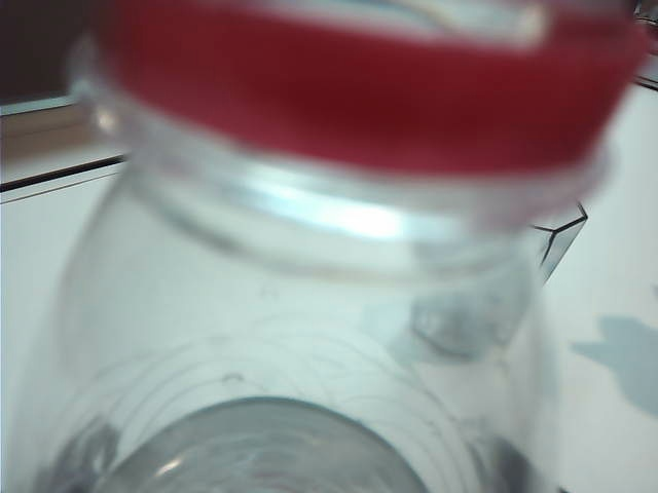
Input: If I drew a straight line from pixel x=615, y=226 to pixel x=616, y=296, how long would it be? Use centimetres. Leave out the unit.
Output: 12.2
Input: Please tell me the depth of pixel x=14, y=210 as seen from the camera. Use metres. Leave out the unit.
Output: 0.353
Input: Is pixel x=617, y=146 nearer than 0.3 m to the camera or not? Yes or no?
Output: no
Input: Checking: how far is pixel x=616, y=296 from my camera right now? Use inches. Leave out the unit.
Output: 14.5
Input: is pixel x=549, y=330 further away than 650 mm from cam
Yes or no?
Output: no
